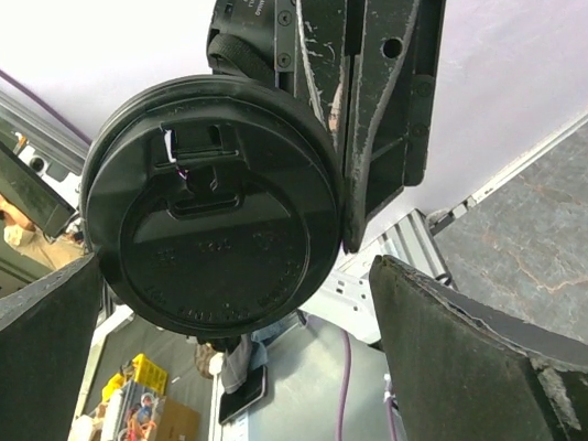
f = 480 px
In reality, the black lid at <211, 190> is 3.0 in wide.
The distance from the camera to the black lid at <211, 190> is 5.3 in.
